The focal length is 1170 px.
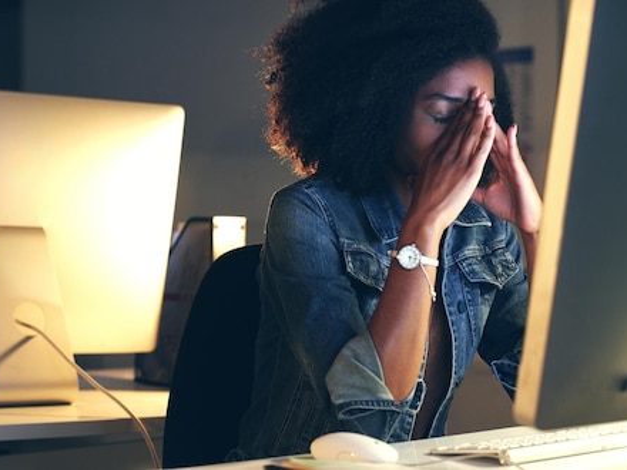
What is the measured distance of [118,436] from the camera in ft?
6.63

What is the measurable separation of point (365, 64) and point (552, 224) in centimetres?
89

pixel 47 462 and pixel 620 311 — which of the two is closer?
pixel 620 311

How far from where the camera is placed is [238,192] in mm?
2849

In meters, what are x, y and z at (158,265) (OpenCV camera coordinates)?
(-0.25, 0.05, 1.91)

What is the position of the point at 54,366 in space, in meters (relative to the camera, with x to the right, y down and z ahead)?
(-0.40, 0.21, 1.82)

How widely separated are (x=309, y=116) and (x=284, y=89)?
9cm

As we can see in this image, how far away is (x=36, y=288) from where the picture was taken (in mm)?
1795

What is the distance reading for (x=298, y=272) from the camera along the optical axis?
1511mm

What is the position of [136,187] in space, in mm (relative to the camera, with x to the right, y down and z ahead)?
(-281, -76, 1853)

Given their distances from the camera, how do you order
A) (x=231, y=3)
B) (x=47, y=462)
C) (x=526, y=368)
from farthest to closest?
1. (x=231, y=3)
2. (x=47, y=462)
3. (x=526, y=368)

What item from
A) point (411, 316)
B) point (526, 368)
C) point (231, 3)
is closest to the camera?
point (526, 368)

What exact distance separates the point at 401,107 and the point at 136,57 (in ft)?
5.84

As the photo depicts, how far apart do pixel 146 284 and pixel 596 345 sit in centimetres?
117

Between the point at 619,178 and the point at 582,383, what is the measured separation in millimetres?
148

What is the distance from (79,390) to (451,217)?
2.62 feet

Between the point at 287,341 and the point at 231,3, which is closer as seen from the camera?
the point at 287,341

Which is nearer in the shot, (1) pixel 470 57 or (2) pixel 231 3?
(1) pixel 470 57

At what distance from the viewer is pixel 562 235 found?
815 millimetres

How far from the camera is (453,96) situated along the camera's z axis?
5.37 ft

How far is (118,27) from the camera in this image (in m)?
3.37

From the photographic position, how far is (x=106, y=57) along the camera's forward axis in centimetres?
342

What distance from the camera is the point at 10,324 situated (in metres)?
1.78
